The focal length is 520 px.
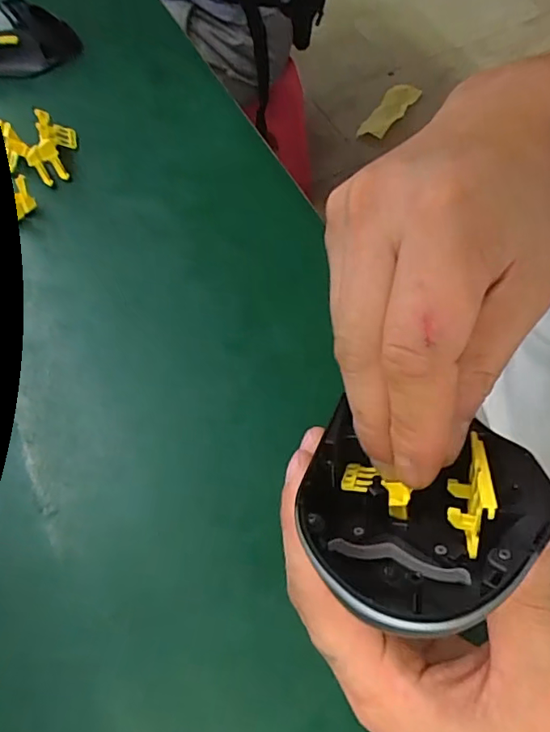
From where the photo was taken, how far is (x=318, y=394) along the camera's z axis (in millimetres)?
315

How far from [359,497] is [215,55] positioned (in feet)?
2.351

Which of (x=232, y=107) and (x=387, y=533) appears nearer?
(x=387, y=533)

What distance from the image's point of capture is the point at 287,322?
13.77 inches

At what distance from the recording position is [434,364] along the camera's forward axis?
0.153 meters

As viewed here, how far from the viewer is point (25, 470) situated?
303 millimetres

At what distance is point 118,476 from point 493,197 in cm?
24.4

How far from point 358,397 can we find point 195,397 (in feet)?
0.535

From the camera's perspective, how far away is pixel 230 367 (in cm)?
33.3

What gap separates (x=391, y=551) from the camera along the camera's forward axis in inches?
7.18

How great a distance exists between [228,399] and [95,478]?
0.294 ft

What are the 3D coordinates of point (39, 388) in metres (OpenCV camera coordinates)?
(-0.148, 0.014, 0.325)

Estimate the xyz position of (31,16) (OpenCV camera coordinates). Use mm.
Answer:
(-211, -302, 448)

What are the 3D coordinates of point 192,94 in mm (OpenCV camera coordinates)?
(-73, -241, 459)

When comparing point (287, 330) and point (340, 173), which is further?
point (340, 173)

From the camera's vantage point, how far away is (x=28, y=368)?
33.1cm

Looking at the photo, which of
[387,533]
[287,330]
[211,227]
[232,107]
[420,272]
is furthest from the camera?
[232,107]

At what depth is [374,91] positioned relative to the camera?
4.911 feet

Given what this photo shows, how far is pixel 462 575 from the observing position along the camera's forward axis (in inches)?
6.41

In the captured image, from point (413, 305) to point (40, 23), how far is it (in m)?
0.479

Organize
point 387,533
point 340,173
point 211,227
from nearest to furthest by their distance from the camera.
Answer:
1. point 387,533
2. point 211,227
3. point 340,173

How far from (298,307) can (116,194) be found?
17.5 centimetres

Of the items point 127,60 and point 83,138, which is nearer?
point 83,138
